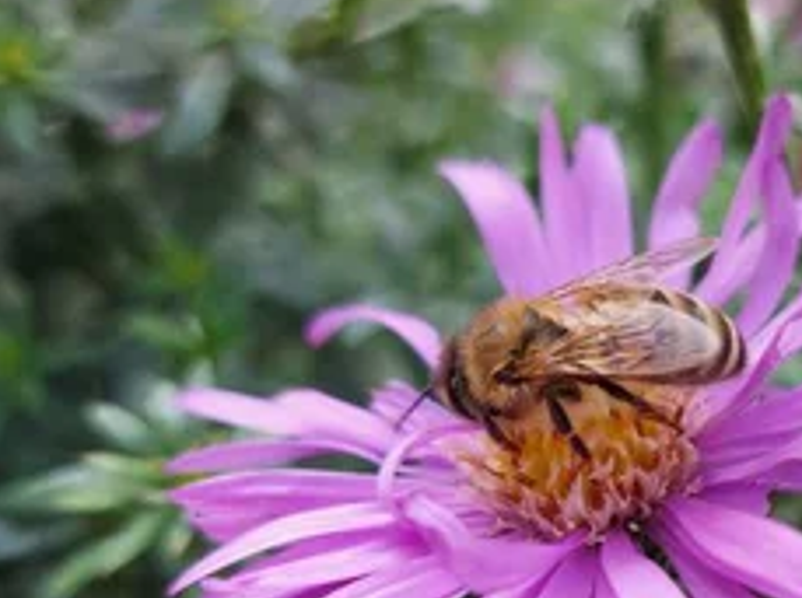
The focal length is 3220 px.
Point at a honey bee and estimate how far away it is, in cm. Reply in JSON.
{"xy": [590, 347], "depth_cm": 12.9}
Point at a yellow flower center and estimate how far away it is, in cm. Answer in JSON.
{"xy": [586, 466], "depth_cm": 13.4}
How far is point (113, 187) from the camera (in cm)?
17.4
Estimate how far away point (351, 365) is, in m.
0.173
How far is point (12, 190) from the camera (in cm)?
17.0
